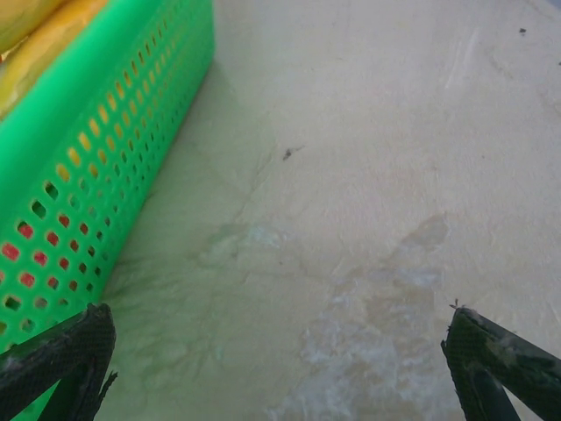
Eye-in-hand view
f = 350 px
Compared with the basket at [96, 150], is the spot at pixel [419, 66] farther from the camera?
Yes.
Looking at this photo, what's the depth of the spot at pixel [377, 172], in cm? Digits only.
18.8
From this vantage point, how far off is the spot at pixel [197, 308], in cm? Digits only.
15.4
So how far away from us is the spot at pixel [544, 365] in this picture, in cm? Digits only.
6.2
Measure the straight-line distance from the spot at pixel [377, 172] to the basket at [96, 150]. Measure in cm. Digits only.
13.6
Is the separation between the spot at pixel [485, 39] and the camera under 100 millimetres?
No.
